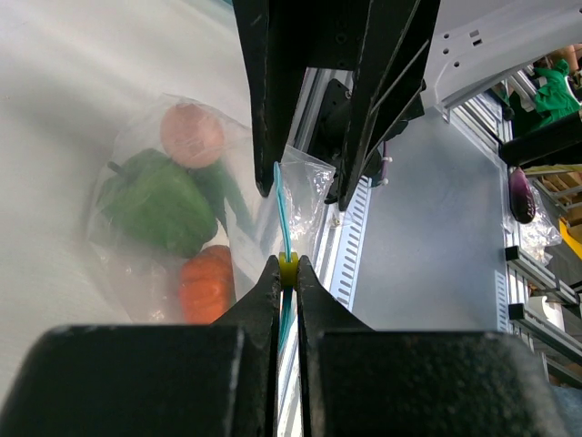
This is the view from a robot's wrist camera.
<question>distance from camera to the spot at pixel (310, 130), in mm? Return JSON.</question>
<answer>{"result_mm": 486}</answer>
<question>What's the range from the camera to the spot at pixel (275, 87), in mm? Return JSON.</question>
<answer>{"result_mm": 152}</answer>
<question>Camera-to-spot at pixel (156, 96) range, in mm? Return JSON.</question>
<answer>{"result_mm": 375}</answer>
<question>Let me check the distance from the spot at pixel (156, 96) to the spot at pixel (434, 408). In mm, please. Return JSON.</question>
<answer>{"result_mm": 407}</answer>
